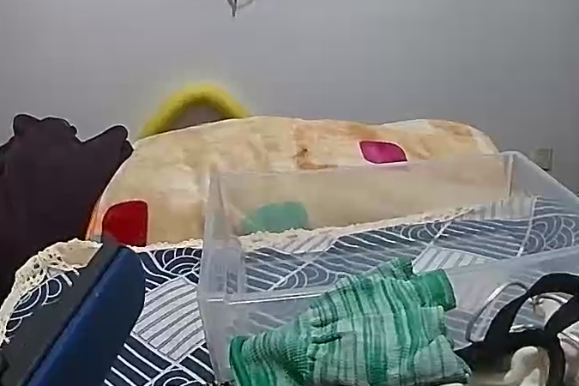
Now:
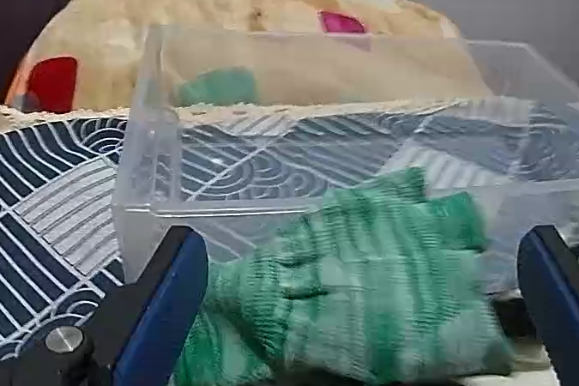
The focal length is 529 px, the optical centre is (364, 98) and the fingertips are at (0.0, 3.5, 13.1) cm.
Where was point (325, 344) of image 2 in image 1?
[338, 367]
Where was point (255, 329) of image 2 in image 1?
[295, 364]
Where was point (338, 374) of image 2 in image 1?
[348, 385]
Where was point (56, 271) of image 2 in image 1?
[153, 358]
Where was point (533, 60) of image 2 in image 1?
[525, 164]
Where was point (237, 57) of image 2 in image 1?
[288, 192]
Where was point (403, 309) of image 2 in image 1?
[390, 344]
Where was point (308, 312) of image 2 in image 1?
[327, 349]
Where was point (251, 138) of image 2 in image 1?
[300, 255]
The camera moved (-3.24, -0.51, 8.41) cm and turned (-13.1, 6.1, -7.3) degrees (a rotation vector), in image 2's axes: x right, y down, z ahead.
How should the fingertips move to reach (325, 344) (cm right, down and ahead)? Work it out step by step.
Match in image 1: (338, 367)
Lens distortion: too large to triangulate
Depth ≈ 12.8 cm
Right of the camera ≈ -1.0 cm
Down from the camera ≈ 6.5 cm
Offset = (right, down, depth) − fingertips = (-1.0, 6.5, 12.8) − (0.0, 3.5, 13.1) = (-1.0, 3.0, -0.3) cm
If I closed now, would that point be between the fingertips? no
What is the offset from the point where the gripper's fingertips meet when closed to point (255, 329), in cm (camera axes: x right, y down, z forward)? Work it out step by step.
Match in image 1: (295, 364)
Lens distortion: too large to triangulate
Depth ≈ 13.5 cm
Right of the camera ≈ -3.0 cm
Down from the camera ≈ 6.4 cm
Offset = (right, down, depth) − fingertips = (-3.0, 6.4, 13.5) − (0.0, 3.5, 13.1) = (-3.0, 2.9, 0.4) cm
If I closed now, would that point be between the fingertips? no
